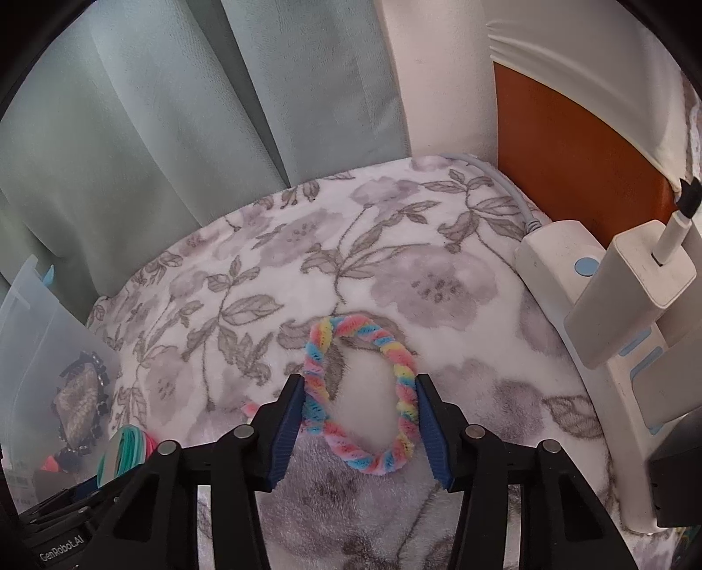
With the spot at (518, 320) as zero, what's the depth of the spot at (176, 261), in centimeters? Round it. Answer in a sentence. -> My estimate is 15 cm.
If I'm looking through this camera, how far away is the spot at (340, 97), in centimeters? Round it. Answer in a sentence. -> That's 19 cm.
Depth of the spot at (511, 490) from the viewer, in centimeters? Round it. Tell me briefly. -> Somewhere near 8 cm.
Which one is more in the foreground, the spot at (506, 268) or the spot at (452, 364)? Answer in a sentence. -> The spot at (452, 364) is in front.
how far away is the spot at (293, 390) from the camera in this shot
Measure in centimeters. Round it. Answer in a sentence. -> The spot at (293, 390) sits about 11 cm away.
